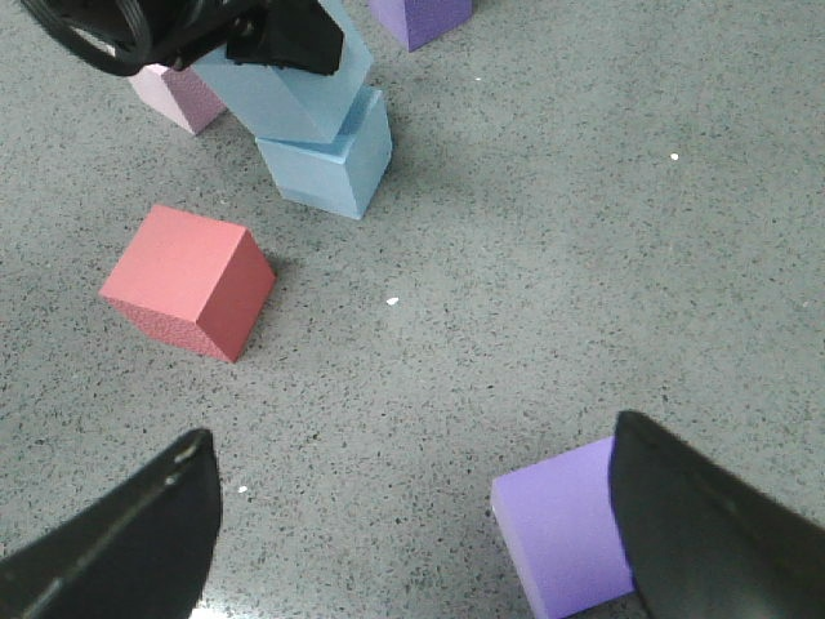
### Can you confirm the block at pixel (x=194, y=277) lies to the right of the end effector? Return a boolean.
False

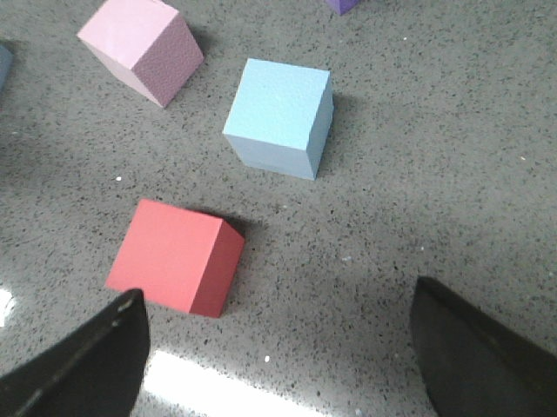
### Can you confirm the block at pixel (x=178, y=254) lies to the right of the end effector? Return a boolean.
False

